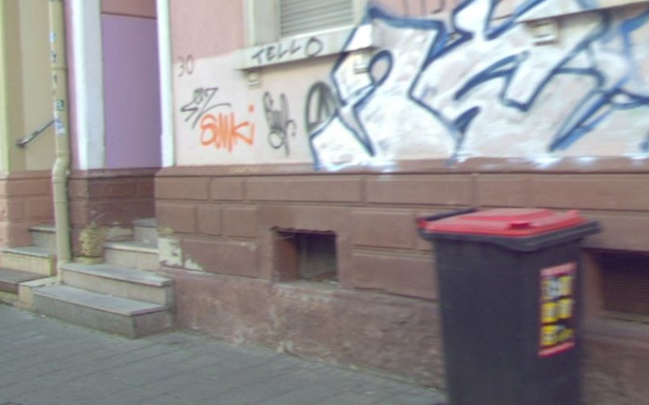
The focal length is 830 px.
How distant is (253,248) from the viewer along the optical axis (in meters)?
5.92

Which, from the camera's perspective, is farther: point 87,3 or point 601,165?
point 87,3

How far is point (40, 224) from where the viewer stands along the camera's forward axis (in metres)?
9.71

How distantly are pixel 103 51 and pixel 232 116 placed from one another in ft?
8.23

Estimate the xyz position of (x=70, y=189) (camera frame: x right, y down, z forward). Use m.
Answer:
(-2.26, -0.13, 8.13)

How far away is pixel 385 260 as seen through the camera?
4.87 m

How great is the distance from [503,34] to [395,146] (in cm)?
102

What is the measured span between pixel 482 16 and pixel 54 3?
5140 mm

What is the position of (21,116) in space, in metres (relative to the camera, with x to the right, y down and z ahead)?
(-3.14, -0.91, 9.50)

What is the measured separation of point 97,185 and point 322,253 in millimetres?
3122

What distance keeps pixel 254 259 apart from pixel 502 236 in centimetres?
281

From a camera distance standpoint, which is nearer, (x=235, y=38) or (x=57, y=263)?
(x=235, y=38)

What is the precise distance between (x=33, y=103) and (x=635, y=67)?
7.61m

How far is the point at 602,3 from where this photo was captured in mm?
3686

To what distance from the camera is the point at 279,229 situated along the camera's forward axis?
5757mm

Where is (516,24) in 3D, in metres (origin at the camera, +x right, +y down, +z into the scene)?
(0.97, -0.88, 4.12)

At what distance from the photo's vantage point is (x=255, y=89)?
5.93 meters

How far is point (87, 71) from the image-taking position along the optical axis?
802 cm

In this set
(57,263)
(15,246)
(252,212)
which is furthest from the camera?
(15,246)

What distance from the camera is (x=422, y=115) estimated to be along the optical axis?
4680 millimetres

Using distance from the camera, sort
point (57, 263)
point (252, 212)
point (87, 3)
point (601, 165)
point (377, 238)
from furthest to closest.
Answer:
point (57, 263) → point (87, 3) → point (252, 212) → point (377, 238) → point (601, 165)

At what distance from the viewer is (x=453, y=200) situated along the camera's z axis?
14.5 feet

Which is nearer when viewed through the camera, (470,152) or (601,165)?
(601,165)
